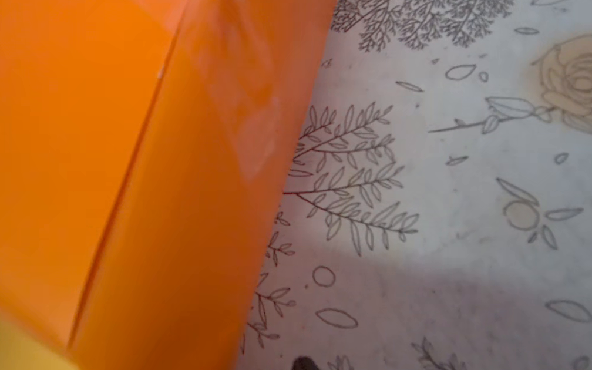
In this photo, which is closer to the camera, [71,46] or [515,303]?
[71,46]

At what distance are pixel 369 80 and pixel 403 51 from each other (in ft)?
0.048

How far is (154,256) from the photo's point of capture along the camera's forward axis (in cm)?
7.3

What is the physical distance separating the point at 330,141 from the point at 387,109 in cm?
2.1

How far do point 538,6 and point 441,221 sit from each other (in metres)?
0.073

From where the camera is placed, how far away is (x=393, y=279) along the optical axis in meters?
0.124

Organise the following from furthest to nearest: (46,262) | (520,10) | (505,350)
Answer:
(520,10) > (505,350) > (46,262)

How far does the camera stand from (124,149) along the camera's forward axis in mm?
68

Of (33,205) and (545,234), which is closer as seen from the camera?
(33,205)

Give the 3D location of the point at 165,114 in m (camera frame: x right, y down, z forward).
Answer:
(-0.025, -0.013, 0.071)

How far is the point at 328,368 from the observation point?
4.71 inches

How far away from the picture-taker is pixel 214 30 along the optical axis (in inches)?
3.03

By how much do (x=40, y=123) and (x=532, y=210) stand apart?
12.7cm

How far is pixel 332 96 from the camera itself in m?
0.142

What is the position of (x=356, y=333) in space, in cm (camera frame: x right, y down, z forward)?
(1.6, 3.9, 12.1)

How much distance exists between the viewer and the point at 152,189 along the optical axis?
0.229 ft

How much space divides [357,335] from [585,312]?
2.13 inches

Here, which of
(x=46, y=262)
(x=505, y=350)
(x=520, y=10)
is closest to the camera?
(x=46, y=262)

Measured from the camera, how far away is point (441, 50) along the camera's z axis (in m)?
0.141

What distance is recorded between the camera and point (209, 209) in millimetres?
88

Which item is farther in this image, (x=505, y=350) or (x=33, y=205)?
(x=505, y=350)

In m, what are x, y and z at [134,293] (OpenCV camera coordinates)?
(-0.030, 0.019, 0.070)

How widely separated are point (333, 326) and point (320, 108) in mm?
66
